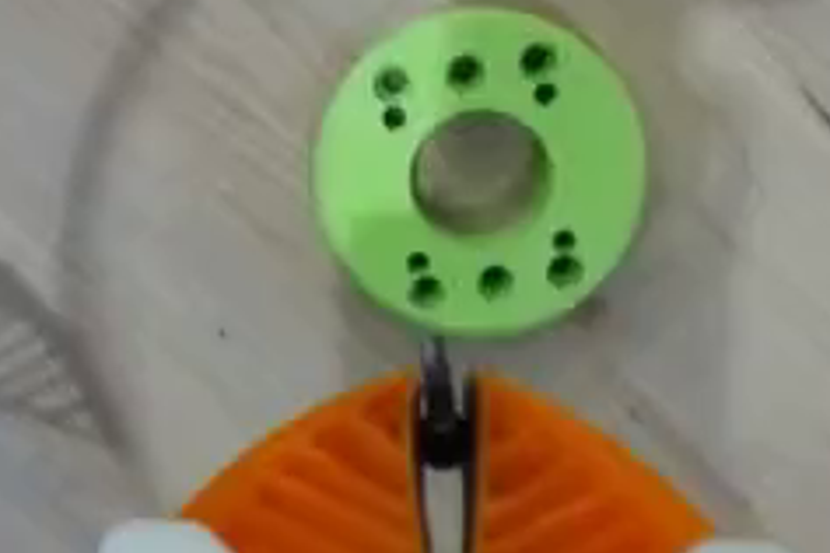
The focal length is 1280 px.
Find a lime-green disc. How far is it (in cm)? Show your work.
Location: (481, 61)
Endpoints: (313, 171), (642, 171)
Span in the image = 642 − 313 = 329 px
Real span ≈ 8.8 cm
Distance from the camera = focal length × real span / span in the image = 1280 × 8.8 / 329 = 34.2 cm
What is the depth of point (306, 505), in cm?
17.2
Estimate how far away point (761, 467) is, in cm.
38.9
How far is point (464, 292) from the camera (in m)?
0.351
